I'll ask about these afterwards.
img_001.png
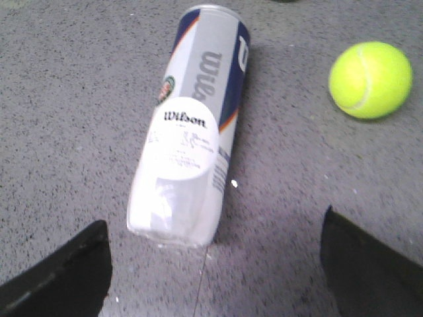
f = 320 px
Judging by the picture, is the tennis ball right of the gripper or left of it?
Right
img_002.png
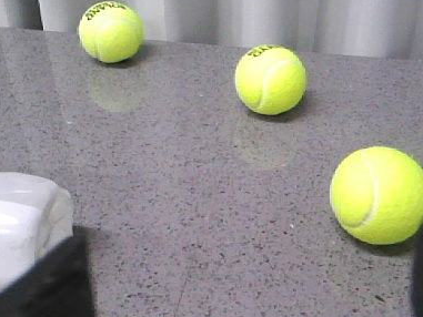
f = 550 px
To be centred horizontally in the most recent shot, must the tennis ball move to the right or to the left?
Left
